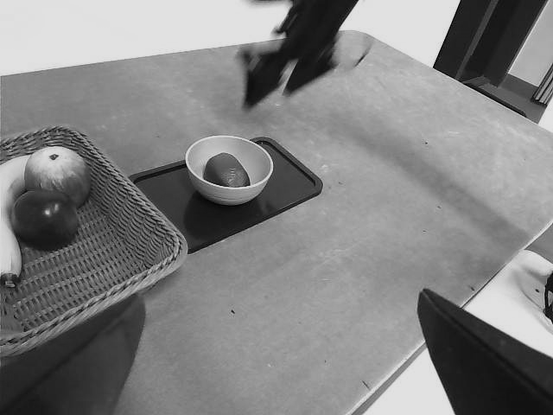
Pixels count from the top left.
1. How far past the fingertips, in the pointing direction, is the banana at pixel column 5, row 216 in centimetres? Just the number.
28.6
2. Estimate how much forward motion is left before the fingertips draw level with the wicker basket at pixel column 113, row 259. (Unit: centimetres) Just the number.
29.2
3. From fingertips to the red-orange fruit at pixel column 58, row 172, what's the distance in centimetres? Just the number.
41.5
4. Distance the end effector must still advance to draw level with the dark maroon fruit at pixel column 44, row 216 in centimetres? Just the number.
27.5
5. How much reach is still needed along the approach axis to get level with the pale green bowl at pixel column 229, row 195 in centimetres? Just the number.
39.0
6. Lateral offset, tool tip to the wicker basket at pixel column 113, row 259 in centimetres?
19.3 left
